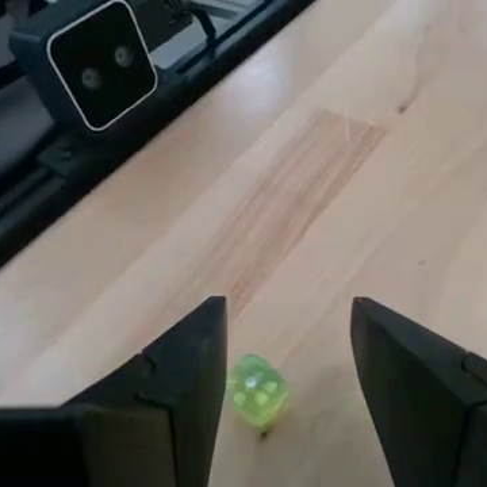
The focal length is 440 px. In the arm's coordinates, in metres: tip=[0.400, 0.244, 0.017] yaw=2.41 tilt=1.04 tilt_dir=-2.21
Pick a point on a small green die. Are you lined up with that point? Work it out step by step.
Small green die: at (256, 392)
Spot straight below the gripper: (303, 363)
Error right in the image ≈ -0.013 m
Error up in the image ≈ -0.011 m
Image right, in the arm's axes = (cos(yaw), sin(yaw)) = (cos(2.41), sin(2.41)) = (-0.744, 0.668)
Image up, in the arm's axes = (-sin(yaw), cos(yaw)) = (-0.668, -0.744)
Move = error right * image right + error up * image up = -0.013 * (-0.744, 0.668) + (-0.011) * (-0.668, -0.744) = (0.017, -0.001) m
Target = tip + move = (0.400, 0.244) + (0.017, -0.001) = (0.417, 0.243) m
Length of the move = sqrt(0.017^2 + (-0.001)^2) = 0.017 m
Lined up (within 0.02 m)? 0.017 < 0.02, so yes
